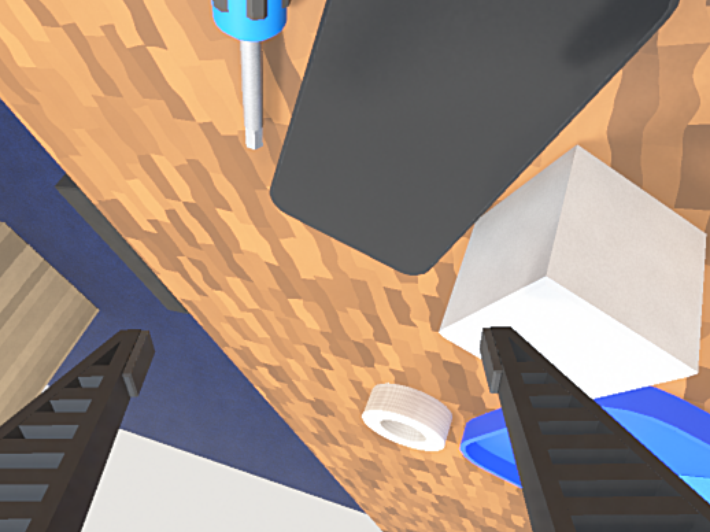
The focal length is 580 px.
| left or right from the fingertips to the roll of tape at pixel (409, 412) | right |
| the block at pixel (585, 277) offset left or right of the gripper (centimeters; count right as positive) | +7 |
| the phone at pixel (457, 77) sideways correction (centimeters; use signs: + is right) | +4 |
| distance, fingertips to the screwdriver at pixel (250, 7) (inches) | 3 |
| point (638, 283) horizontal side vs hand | right |
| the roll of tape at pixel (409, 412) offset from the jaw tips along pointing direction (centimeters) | 13 |
